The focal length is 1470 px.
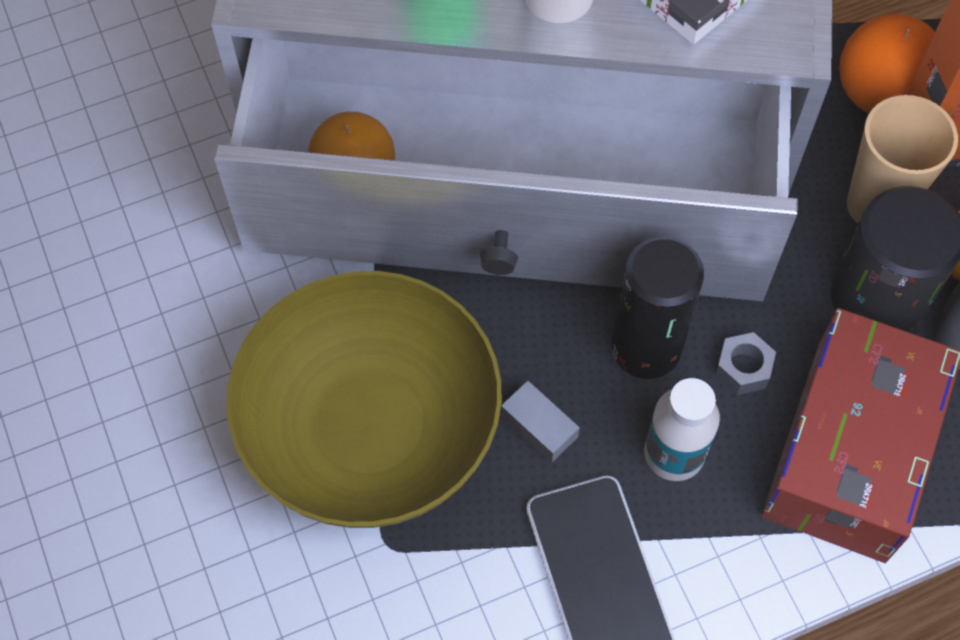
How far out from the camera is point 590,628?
1.020m

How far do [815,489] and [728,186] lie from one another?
0.899 ft

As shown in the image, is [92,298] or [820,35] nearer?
[820,35]

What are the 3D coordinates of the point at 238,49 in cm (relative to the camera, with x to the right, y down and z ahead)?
(-17.7, -19.9, 108.2)

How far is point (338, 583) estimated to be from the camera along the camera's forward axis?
41.07 inches

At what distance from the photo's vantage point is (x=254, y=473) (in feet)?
3.325

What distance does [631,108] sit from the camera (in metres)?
1.189

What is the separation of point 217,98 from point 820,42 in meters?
0.491

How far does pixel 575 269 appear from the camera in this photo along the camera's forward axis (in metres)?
1.106

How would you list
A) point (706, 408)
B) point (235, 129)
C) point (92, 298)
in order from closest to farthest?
point (706, 408), point (235, 129), point (92, 298)

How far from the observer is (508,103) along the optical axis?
1.194 metres

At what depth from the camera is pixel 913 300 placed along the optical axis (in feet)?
3.468

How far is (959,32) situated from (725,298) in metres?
0.258

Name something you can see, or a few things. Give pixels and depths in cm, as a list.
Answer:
- nut (751, 349): 110.5 cm
- bottle (682, 430): 99.9 cm

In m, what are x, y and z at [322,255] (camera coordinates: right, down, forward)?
(-0.121, -0.050, 1.131)

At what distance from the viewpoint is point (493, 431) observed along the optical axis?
1026mm

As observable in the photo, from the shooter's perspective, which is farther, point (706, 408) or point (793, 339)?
point (793, 339)

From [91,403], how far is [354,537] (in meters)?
0.226
